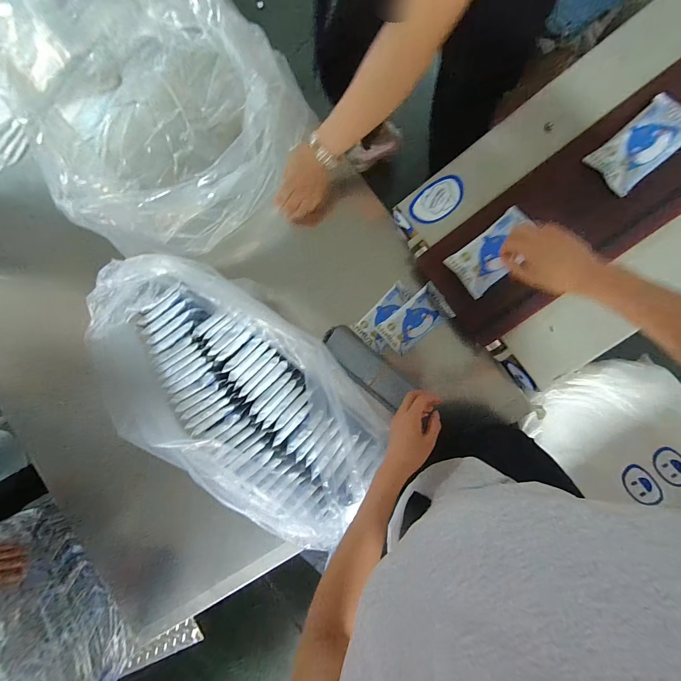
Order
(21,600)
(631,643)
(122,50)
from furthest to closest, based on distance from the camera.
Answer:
1. (21,600)
2. (122,50)
3. (631,643)

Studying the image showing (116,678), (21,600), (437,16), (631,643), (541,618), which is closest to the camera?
(631,643)

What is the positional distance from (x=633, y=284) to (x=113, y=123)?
1.108m

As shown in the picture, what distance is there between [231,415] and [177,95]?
0.711 meters

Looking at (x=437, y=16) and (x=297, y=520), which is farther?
(x=297, y=520)

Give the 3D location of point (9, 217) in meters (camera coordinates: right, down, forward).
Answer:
(-1.043, -0.388, 0.962)

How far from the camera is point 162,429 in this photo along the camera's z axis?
60.1cm

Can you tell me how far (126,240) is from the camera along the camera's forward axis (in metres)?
0.649

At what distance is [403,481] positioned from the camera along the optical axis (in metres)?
0.424

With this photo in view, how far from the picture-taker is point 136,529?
45.82 inches

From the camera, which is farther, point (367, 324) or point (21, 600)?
point (21, 600)

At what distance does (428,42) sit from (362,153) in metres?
0.881

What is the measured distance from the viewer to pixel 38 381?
113.0 centimetres

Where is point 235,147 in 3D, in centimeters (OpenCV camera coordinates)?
(-19.0, -34.8, 55.3)

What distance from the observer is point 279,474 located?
0.615 metres

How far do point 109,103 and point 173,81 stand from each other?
198 millimetres

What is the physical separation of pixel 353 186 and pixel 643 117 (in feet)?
1.588

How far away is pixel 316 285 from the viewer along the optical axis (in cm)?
71.3

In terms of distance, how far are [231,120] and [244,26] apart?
0.165 metres

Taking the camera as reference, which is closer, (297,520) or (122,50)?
(297,520)

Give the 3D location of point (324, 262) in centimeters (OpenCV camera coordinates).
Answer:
(-3.8, -17.9, 70.6)

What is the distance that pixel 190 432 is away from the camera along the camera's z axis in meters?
0.648

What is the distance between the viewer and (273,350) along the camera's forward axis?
60.3 cm
